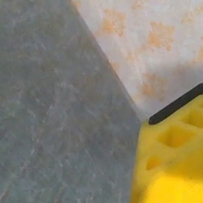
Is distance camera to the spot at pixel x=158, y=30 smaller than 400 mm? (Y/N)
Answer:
N
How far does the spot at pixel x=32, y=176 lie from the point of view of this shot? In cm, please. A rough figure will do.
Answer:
About 34 cm from the camera.
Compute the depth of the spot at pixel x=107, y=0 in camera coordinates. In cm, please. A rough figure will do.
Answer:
About 69 cm from the camera.
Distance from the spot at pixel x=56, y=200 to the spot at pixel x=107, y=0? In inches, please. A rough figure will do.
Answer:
Just about 17 in.
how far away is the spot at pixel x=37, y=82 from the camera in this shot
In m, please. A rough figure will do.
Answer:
0.43 m, roughly.
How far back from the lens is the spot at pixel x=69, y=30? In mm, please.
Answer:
It's roughly 587 mm from the lens.
